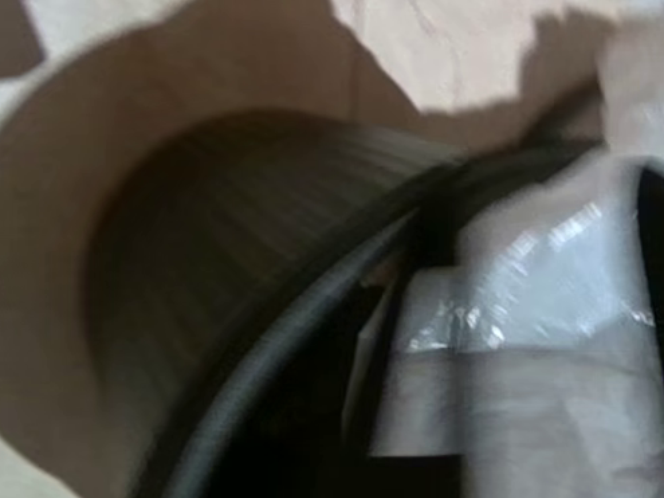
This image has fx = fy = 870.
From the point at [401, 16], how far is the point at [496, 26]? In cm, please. 5.9
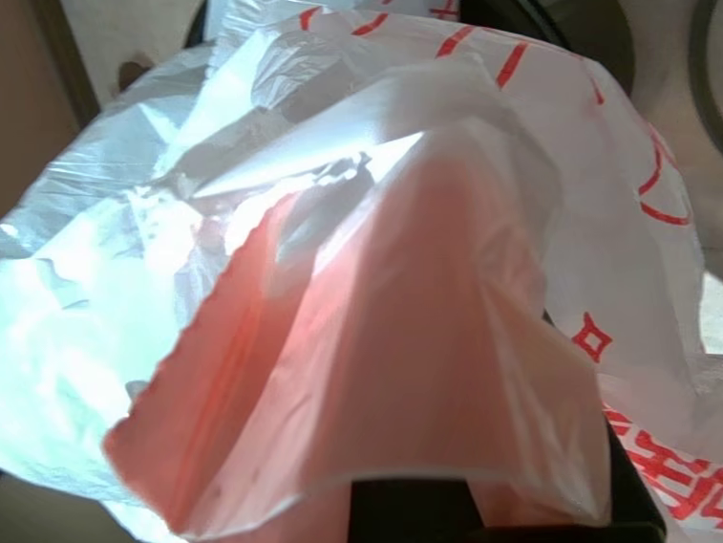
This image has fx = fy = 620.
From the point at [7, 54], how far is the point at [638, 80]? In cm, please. 69.8
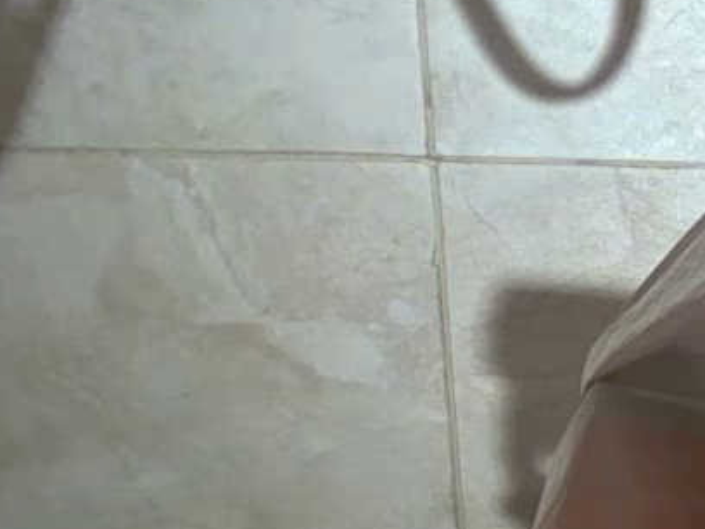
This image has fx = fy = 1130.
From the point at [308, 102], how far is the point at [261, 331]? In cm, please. 10.2
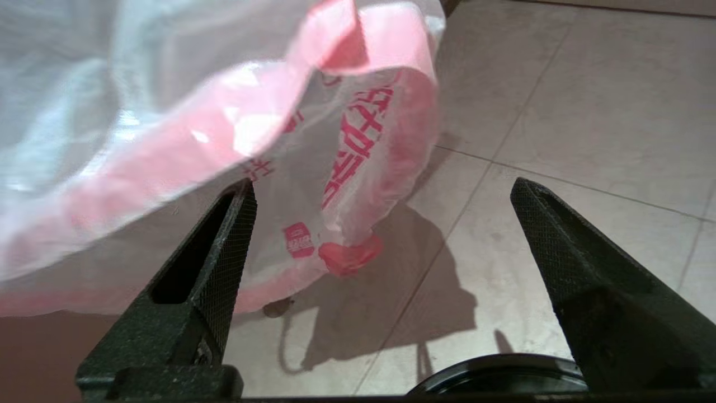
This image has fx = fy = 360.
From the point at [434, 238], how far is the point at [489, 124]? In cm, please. 28.9
